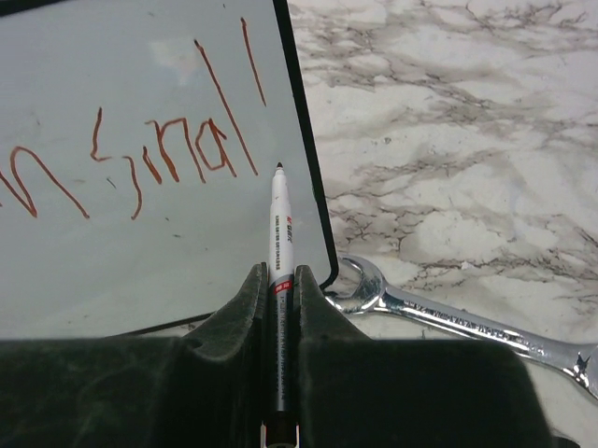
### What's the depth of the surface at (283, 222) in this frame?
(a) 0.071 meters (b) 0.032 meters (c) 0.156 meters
c

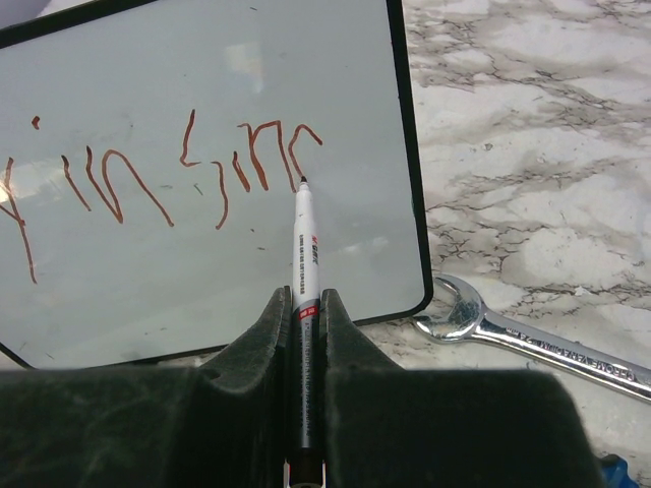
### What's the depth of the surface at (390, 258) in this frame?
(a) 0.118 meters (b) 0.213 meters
b

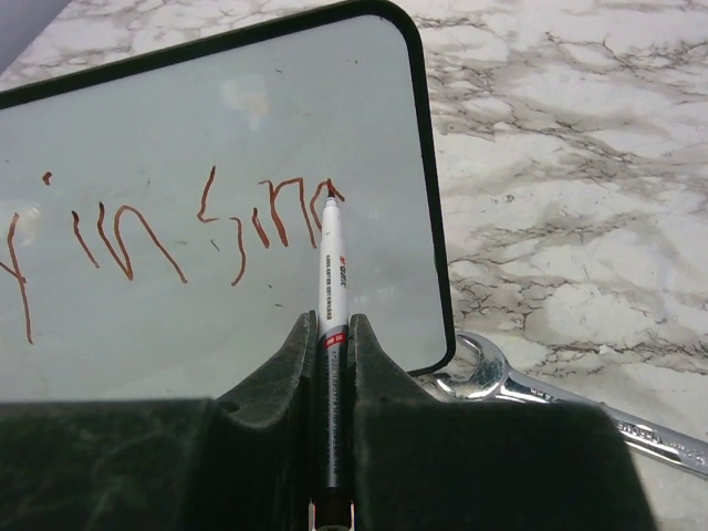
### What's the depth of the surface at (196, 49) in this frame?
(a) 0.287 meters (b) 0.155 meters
b

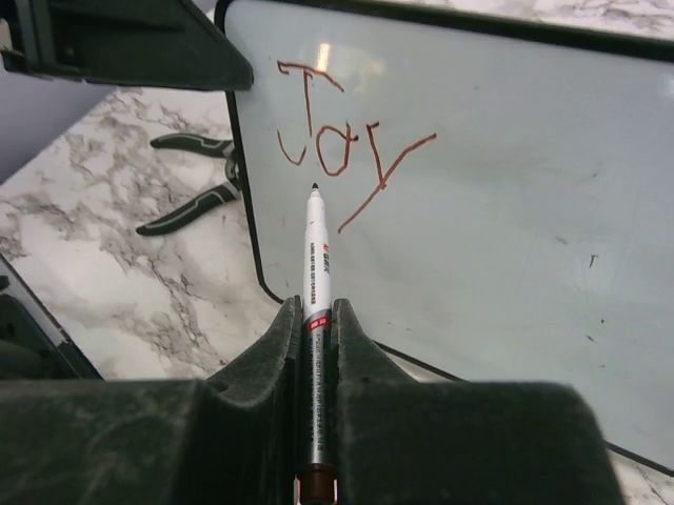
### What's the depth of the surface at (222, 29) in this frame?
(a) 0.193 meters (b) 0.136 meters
a

